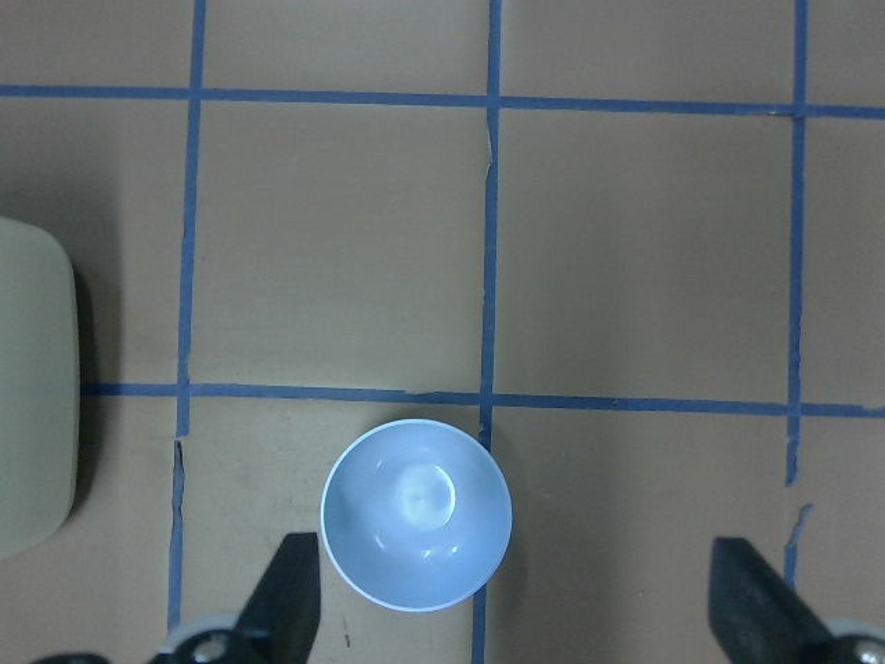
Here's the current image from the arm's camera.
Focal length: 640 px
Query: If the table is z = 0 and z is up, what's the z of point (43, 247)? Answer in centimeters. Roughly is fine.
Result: 5 centimeters
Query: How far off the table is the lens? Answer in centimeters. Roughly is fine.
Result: 51 centimeters
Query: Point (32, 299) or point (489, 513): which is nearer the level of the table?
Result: Point (489, 513)
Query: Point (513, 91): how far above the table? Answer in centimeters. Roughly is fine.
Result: 0 centimeters
